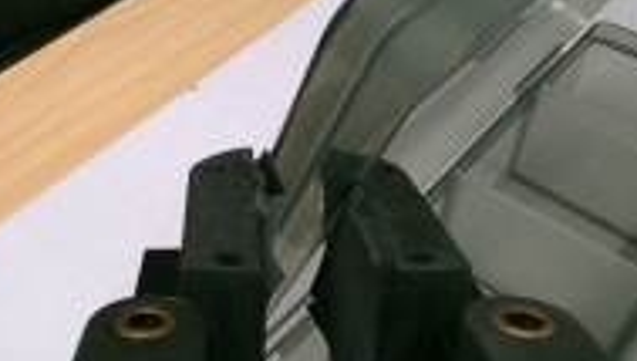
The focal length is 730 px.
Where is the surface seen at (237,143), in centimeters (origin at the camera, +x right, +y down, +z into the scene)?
(-3.3, -1.5, 29.2)

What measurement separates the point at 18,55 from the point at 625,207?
131.9cm

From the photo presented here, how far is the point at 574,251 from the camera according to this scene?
21.2cm

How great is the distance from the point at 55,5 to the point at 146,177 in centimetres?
135.8

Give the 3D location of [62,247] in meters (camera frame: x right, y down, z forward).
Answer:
(-0.092, 0.024, 0.255)

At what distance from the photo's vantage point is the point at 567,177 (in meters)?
0.265

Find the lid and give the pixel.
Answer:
(470, 11)

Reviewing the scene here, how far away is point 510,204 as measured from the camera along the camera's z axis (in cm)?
21.7

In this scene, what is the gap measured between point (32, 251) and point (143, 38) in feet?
0.506

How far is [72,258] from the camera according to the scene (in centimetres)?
25.2

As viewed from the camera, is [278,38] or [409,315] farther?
[278,38]

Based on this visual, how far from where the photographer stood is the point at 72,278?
246mm

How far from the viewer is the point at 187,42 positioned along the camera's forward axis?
37.1cm

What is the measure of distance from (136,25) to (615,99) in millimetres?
232

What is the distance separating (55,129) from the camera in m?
0.326

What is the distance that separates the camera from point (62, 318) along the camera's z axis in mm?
235
